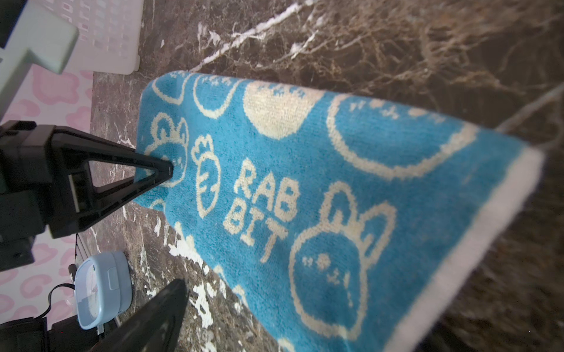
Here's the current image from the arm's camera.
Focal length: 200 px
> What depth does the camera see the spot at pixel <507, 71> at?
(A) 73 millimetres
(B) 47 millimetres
A
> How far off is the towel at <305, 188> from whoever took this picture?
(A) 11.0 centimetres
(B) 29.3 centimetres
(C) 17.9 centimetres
A
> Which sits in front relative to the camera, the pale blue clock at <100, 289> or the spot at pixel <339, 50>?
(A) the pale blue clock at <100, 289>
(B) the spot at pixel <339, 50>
B
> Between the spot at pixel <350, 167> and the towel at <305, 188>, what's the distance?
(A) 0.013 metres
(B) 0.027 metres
B
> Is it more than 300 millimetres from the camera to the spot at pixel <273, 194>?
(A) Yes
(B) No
B
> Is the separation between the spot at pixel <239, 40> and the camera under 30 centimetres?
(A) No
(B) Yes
B
